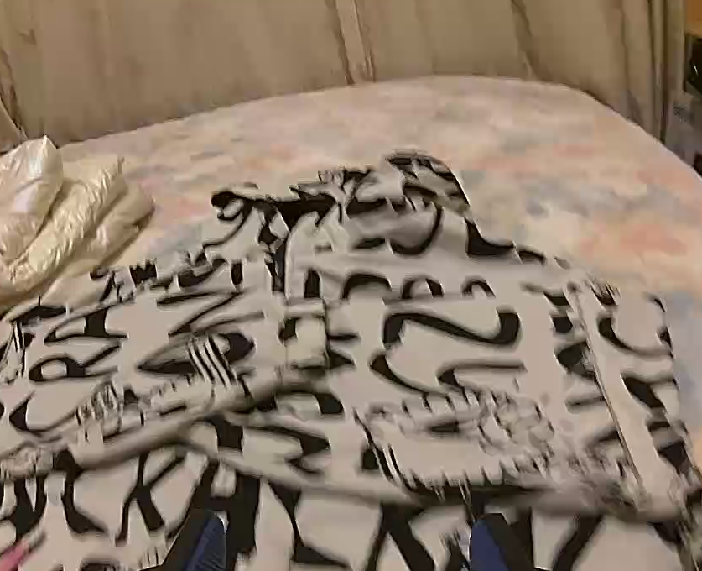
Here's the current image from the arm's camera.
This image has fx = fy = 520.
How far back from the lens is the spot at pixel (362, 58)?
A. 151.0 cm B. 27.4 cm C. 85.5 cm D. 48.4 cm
A.
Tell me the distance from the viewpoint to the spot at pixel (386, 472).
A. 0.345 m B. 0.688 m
A.
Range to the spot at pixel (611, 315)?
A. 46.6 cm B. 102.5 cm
A.
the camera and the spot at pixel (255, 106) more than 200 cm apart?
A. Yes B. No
B.
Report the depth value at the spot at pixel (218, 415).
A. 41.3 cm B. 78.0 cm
A.
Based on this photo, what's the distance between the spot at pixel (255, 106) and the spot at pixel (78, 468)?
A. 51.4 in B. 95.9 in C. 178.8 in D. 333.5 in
A.
